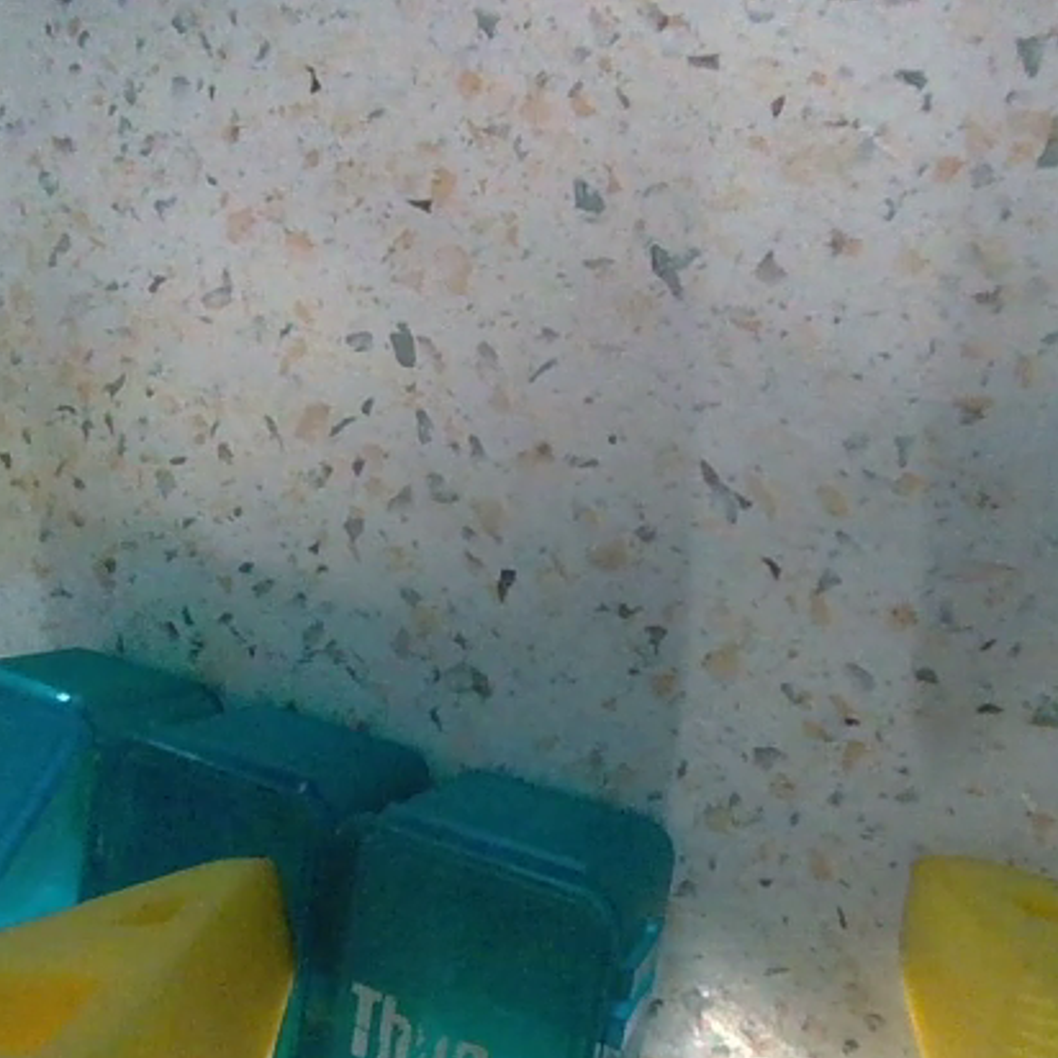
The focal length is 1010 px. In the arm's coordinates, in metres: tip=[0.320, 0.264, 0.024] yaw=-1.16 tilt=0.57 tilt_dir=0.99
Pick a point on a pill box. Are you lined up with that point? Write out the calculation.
Pill box: pixel (486, 964)
Going straight down, the gripper lands at: (593, 910)
Error right in the picture ≈ -0.008 m
Error up in the picture ≈ -0.004 m
Picture right, in the arm's axes = (cos(yaw), sin(yaw)) = (cos(-1.16), sin(-1.16)) = (0.399, -0.917)
Picture up, in the arm's axes = (-sin(yaw), cos(yaw)) = (0.917, 0.399)
Move = error right × picture right + error up × picture up = -0.008 × (0.399, -0.917) + (-0.004) × (0.917, 0.399) = (-0.007, 0.006) m
New position = tip + move = (0.320, 0.264) + (-0.007, 0.006) = (0.313, 0.270) m
Distance to move = √((-0.007)² + 0.006²) = 0.009 m
Lined up (within 0.02 m)? 0.009 < 0.02, so yes
